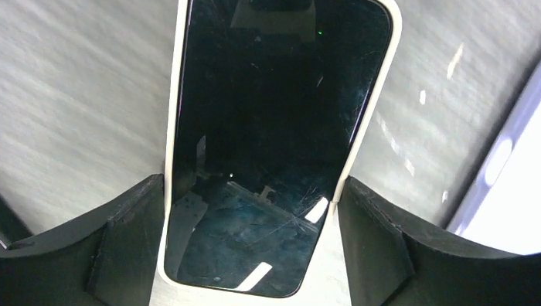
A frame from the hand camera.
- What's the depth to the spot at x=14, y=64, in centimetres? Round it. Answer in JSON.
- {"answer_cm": 12}
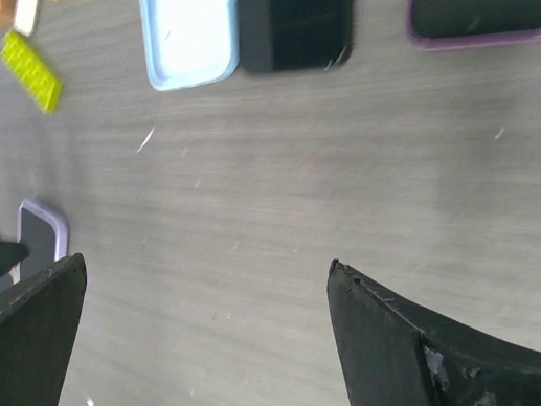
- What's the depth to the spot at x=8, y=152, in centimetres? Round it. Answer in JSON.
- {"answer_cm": 47}
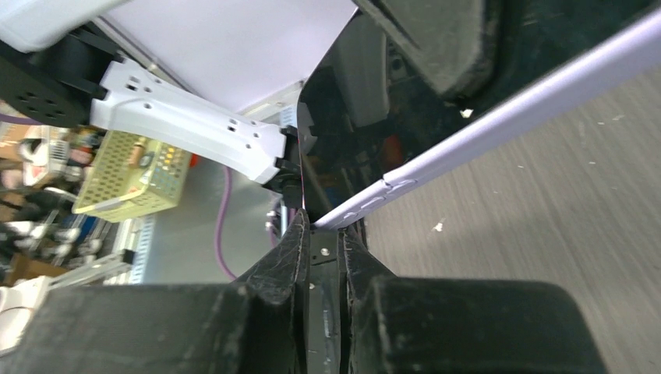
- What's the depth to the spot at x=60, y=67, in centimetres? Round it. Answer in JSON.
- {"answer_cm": 29}
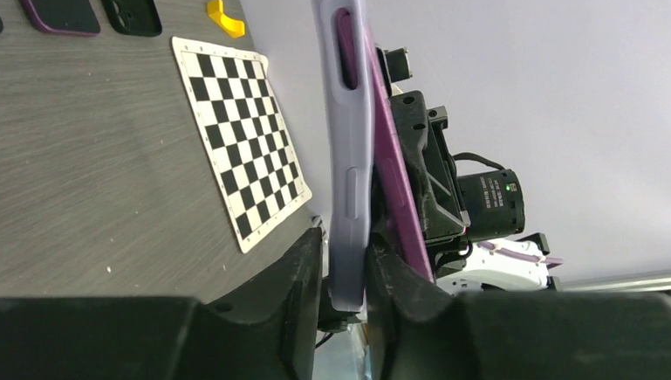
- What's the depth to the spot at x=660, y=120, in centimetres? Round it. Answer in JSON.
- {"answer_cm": 71}
